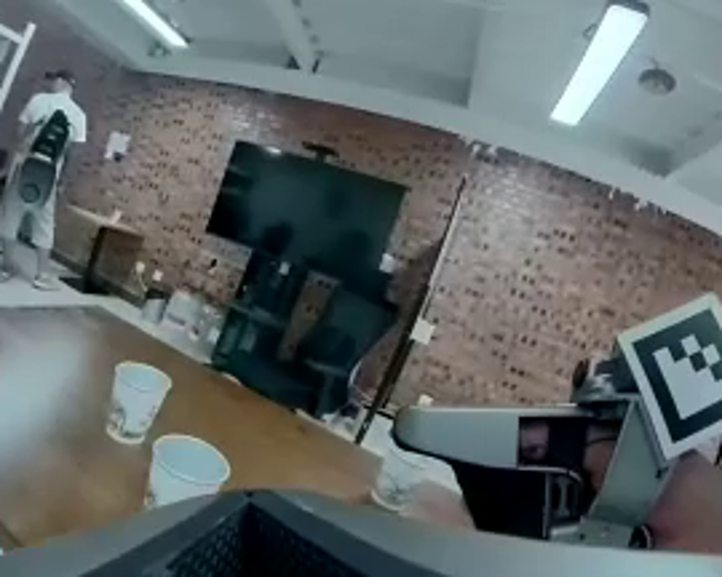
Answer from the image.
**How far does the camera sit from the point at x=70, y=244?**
3.56m, roughly.

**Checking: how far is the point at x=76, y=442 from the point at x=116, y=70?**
My estimate is 4.91m.

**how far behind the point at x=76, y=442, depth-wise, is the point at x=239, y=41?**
Estimated 3.14m.

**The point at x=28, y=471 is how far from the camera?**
Roughly 0.29m from the viewpoint.

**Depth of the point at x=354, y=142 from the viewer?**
Roughly 3.37m from the viewpoint.

